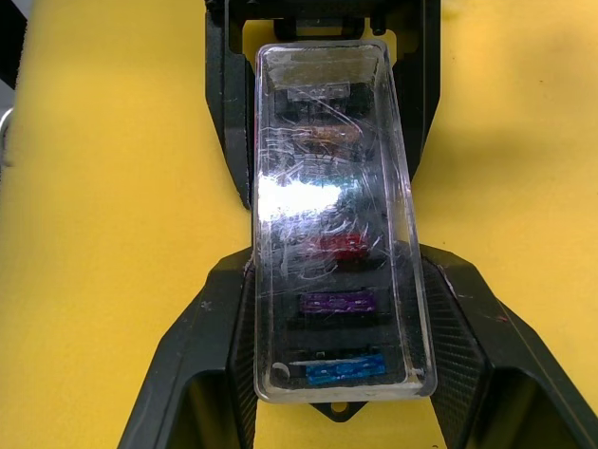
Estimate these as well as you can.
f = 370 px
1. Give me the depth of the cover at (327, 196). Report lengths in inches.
3.8 inches.
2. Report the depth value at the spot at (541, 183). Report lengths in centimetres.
13.6 centimetres.
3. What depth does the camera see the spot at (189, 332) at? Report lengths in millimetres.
65 millimetres.
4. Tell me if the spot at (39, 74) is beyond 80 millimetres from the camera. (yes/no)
Yes.
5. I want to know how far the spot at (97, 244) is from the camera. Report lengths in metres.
0.130 metres.
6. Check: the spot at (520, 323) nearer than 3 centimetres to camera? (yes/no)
No.
